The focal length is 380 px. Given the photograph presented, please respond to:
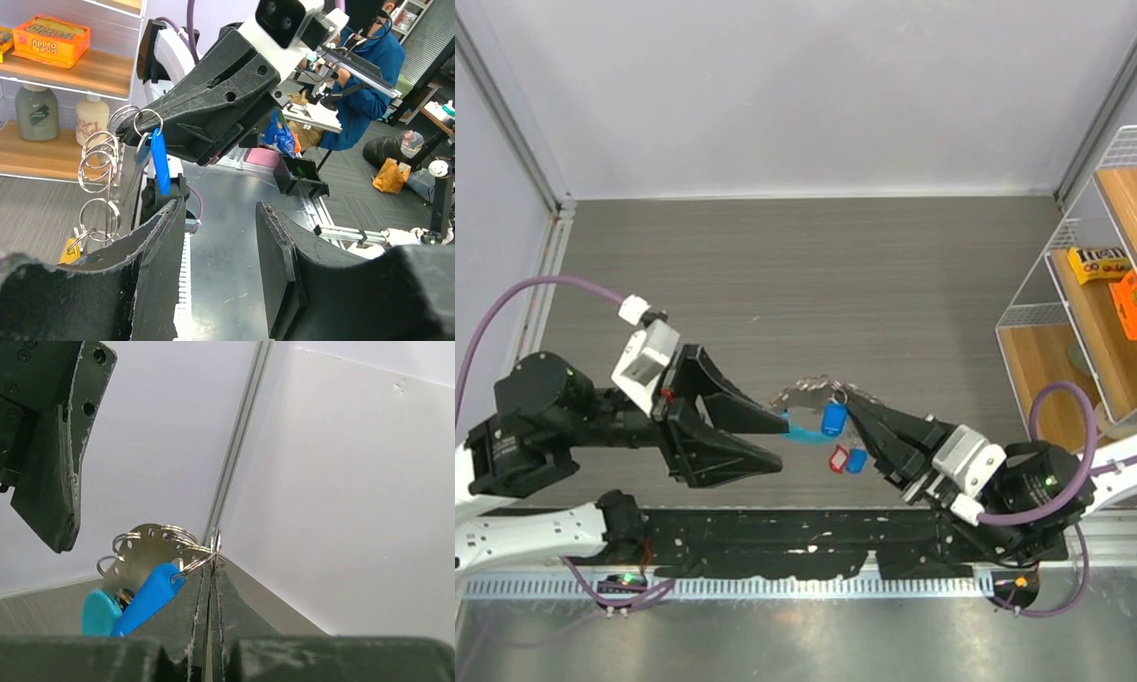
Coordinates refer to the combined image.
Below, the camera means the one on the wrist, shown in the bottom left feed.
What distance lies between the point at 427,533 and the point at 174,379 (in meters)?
0.619

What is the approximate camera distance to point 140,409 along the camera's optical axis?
819 millimetres

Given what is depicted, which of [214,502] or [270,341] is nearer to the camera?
[270,341]

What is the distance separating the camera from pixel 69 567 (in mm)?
875

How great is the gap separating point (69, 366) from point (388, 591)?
0.784m

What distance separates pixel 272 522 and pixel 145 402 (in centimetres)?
44.2

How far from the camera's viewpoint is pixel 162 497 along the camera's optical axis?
3.206ft

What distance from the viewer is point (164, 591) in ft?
0.448

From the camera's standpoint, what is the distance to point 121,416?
2.610ft

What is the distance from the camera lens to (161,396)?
0.837 meters

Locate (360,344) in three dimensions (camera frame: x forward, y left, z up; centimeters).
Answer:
(82.2, -28.3, 35.4)

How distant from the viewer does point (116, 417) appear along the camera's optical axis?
30.93 inches

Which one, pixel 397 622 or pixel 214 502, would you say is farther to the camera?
pixel 214 502

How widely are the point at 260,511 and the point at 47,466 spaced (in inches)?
34.53

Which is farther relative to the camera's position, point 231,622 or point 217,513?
point 217,513

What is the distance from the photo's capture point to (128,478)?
2.878 ft

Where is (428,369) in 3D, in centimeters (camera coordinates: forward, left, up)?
(73.8, -38.2, 27.0)
